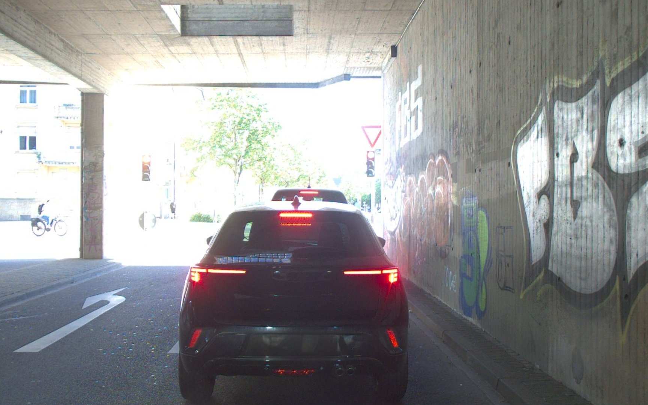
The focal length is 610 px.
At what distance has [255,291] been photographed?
4.29m

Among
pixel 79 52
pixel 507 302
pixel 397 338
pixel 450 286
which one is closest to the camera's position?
pixel 397 338

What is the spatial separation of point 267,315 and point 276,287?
20cm

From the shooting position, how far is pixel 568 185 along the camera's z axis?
5032mm

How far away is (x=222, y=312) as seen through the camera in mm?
4279

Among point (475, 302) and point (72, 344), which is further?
point (475, 302)

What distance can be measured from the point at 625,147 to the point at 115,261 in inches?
517

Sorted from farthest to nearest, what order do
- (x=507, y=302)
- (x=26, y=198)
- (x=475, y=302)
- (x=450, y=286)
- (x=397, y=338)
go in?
(x=26, y=198) > (x=450, y=286) > (x=475, y=302) > (x=507, y=302) > (x=397, y=338)

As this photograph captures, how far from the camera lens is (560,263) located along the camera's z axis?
519 centimetres

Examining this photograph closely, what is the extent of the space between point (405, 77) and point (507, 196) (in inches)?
259

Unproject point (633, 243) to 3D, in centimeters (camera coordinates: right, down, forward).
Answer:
(207, 26, 406)

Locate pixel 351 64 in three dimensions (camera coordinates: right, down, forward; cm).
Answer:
(70, -333, 1543)

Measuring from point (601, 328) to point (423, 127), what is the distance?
674cm

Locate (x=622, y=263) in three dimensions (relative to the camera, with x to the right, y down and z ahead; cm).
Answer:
(208, 40, 421)

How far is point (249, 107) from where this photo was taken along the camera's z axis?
54.6m

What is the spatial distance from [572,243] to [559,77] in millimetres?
1365

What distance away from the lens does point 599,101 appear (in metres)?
4.53

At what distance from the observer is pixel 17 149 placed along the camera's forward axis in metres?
46.9

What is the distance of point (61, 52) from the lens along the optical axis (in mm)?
12491

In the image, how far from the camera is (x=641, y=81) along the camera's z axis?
3.98m

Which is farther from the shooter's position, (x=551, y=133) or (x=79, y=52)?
(x=79, y=52)

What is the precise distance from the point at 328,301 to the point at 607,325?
80.3 inches

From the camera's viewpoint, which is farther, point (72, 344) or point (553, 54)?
point (72, 344)
